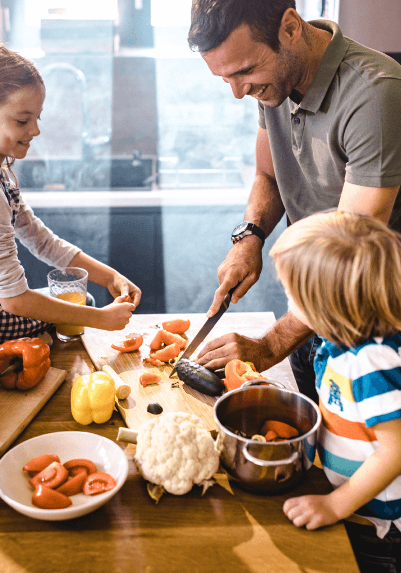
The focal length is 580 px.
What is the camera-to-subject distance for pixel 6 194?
1438mm

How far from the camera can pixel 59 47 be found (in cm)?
301

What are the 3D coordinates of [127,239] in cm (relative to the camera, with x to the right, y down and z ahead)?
(-36, -23, 284)

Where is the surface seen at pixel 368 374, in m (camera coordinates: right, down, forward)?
(0.25, 0.13, 0.88)

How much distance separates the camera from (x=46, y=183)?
3228mm

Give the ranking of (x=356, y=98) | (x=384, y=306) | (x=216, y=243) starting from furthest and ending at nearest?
(x=216, y=243), (x=356, y=98), (x=384, y=306)

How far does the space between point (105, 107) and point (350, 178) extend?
2.29 m

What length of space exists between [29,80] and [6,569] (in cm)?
105

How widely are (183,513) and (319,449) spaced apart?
254 millimetres

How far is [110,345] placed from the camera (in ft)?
4.54

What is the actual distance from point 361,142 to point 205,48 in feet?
1.25

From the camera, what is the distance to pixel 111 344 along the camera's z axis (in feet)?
4.52

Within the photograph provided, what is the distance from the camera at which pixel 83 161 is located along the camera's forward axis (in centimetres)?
326

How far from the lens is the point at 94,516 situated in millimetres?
886

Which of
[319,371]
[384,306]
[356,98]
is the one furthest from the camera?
[356,98]

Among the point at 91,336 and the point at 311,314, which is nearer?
the point at 311,314

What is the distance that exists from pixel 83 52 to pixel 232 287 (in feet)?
7.01

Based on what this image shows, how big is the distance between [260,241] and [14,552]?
992mm

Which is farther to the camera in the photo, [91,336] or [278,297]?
[278,297]

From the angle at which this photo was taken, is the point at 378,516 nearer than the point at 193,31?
Yes

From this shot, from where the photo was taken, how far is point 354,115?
3.99 ft

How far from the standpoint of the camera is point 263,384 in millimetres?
1034

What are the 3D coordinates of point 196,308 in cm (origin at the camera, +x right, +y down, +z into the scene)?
(-2, 11, 302)
